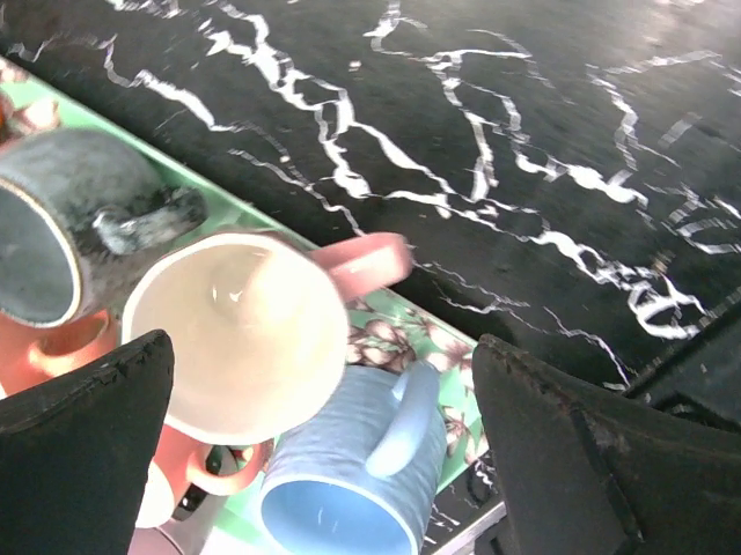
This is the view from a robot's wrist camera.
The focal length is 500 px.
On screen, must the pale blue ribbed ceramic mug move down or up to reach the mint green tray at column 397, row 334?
Up
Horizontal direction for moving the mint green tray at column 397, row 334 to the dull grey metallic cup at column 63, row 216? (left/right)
Left
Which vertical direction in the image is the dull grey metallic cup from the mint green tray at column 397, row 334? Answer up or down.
Up
